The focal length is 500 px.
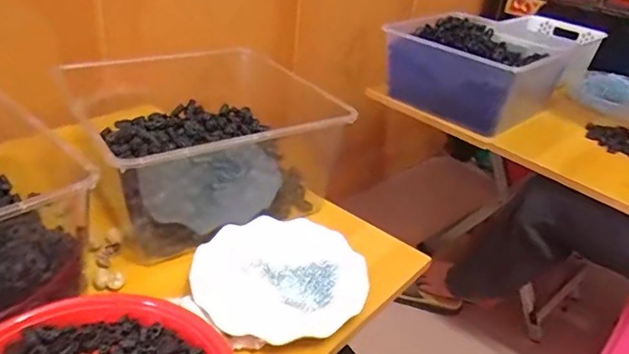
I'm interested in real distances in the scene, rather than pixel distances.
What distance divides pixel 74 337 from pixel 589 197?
798 millimetres

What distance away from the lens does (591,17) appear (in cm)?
156.7

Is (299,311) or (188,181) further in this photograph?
(188,181)

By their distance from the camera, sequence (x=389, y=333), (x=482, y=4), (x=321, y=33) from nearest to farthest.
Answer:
(x=389, y=333) → (x=321, y=33) → (x=482, y=4)

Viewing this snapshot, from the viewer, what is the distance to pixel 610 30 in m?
1.551

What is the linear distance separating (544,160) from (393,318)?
46.0 cm

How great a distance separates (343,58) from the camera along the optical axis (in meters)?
1.508

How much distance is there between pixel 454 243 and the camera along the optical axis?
1345 mm

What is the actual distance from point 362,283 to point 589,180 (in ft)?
2.058

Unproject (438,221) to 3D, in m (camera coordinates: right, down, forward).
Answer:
(0.490, 0.175, 1.982)

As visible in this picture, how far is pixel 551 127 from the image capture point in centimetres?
97.1

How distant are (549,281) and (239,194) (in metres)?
0.948

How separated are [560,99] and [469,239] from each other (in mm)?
422

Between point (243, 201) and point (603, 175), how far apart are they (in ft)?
2.278

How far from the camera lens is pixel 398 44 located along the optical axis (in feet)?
3.291

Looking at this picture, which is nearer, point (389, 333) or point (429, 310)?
point (389, 333)

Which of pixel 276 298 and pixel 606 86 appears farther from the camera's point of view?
pixel 606 86

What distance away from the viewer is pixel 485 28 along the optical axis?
1157 mm

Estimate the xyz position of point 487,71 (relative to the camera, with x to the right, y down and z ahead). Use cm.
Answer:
(30.3, -18.5, 87.8)

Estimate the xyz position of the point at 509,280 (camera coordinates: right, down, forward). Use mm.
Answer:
(507, 270, 1303)

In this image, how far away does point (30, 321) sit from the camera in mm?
456

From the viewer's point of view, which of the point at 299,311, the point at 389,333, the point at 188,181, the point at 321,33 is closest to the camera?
the point at 299,311

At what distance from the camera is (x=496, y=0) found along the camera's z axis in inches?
67.03
